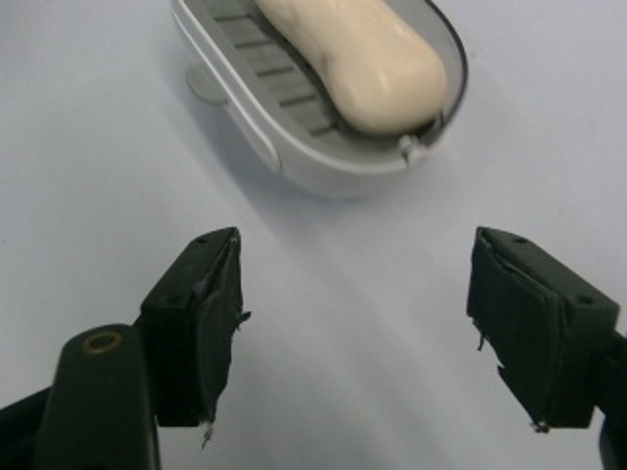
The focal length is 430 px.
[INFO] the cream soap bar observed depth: 15.0 cm
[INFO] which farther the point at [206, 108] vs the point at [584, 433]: The point at [206, 108]
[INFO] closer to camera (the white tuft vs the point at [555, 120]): Not in this picture
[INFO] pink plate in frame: Nope
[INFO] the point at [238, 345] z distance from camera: 18.3 cm
